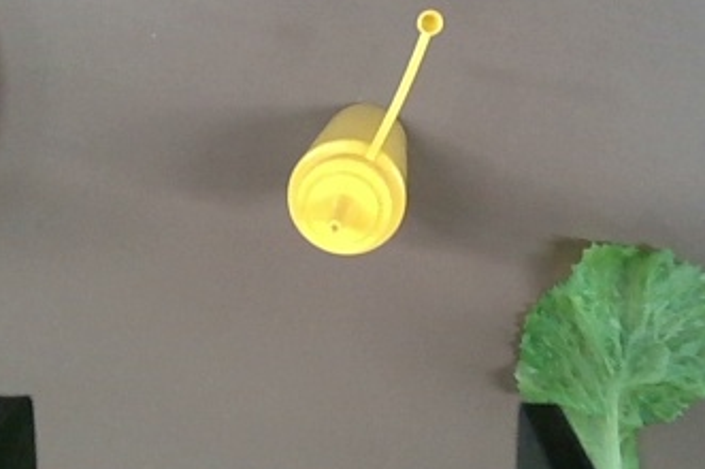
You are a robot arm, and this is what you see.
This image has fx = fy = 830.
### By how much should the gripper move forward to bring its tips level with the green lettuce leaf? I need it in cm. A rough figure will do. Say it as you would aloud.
Twenty-eight centimetres.

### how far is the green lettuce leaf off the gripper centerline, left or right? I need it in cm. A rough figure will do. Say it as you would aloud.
Eighteen centimetres to the right.

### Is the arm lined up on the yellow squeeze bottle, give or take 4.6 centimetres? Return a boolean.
True

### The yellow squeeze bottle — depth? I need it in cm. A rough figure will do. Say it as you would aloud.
Thirty-two centimetres.

